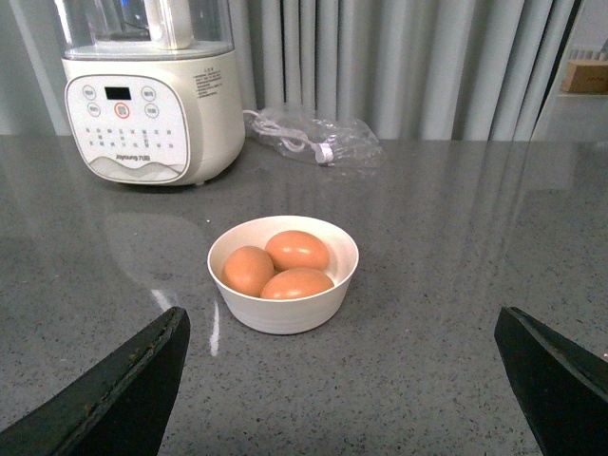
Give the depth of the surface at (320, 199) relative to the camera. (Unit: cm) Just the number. 49.3
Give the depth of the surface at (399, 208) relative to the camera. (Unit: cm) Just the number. 47.3
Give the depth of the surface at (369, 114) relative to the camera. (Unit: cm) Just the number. 72.8
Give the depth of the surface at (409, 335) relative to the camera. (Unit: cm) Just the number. 28.8
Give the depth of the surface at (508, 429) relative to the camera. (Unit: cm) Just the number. 22.3
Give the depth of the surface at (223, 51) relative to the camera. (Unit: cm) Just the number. 48.3
